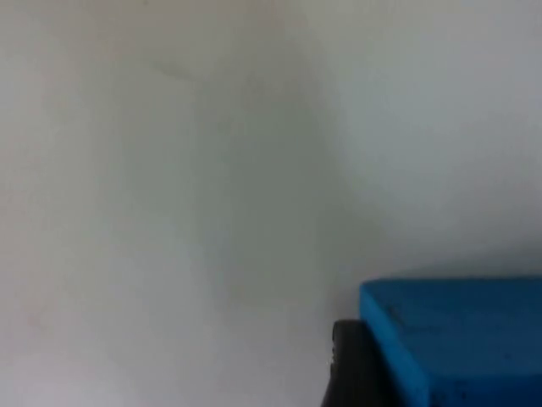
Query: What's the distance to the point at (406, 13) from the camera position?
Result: approximately 11.4 cm
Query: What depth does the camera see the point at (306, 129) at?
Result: approximately 11.7 cm
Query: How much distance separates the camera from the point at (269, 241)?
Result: approximately 12.1 cm
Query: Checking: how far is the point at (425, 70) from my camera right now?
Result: approximately 11.7 cm
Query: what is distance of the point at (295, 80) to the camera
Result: approximately 11.5 cm
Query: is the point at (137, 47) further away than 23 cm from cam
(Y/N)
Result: N
